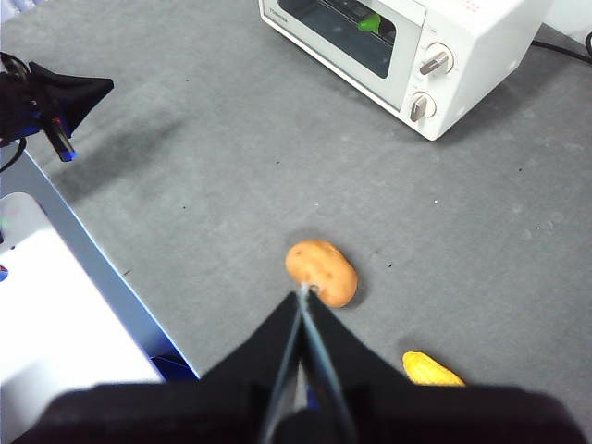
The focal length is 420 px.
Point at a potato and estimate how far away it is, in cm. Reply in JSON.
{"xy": [323, 272], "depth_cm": 46.4}
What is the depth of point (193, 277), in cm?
51.5
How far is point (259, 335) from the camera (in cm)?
9.8
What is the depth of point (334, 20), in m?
0.587
